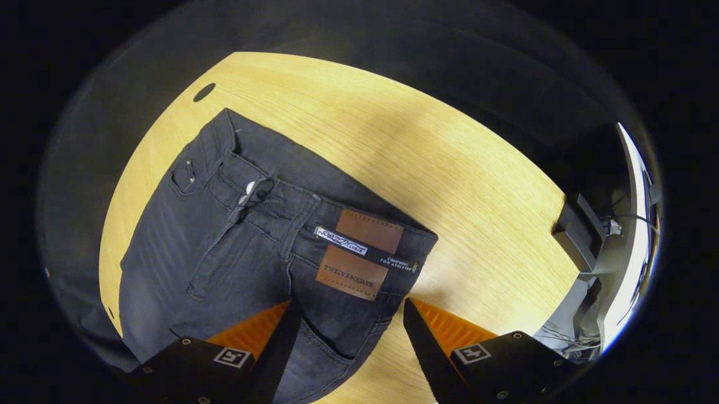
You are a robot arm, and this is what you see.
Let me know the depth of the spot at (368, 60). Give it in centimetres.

Around 52.2 cm.

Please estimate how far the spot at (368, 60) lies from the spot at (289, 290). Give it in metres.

Around 0.709 m.

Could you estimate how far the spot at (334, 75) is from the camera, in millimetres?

Around 236 mm.

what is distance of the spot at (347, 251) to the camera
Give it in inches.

Around 5.6 in.

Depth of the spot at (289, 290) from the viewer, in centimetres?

Around 14.3 cm.

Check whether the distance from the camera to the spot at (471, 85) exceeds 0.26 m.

Yes.

